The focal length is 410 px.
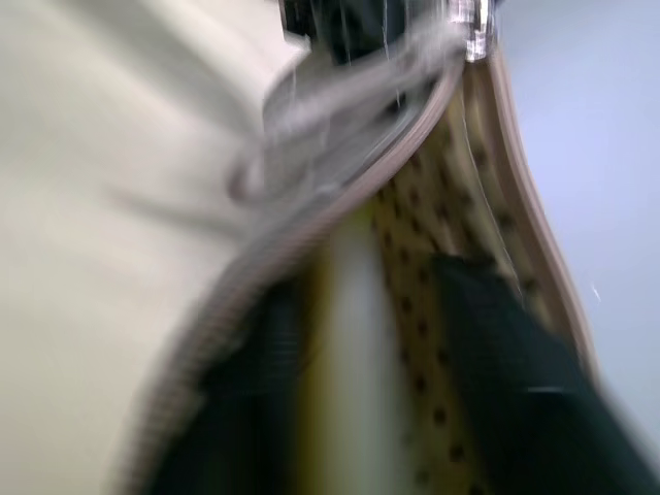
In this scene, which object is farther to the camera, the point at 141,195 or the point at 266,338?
the point at 141,195

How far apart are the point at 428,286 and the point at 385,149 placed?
1.26 inches

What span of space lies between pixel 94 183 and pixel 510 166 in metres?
0.176

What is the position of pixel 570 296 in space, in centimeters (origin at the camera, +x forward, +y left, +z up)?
(8.4, -5.1, -1.0)

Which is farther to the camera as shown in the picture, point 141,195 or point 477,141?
point 141,195

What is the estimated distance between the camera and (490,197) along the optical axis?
3.41 inches

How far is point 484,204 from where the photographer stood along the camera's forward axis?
0.285ft

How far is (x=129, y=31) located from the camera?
0.256 metres

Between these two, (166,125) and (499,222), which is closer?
(499,222)

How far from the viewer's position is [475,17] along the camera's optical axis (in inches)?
3.08

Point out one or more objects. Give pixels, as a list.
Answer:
- pale-yellow highlighter [356,341]

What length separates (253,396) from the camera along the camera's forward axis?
0.063 metres

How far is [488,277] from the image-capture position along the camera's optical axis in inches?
3.23

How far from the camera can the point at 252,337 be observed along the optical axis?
0.071 meters

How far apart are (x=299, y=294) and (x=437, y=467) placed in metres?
0.044

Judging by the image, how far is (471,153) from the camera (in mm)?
88

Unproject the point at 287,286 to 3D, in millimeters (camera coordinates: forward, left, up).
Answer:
(83, 8, -8)
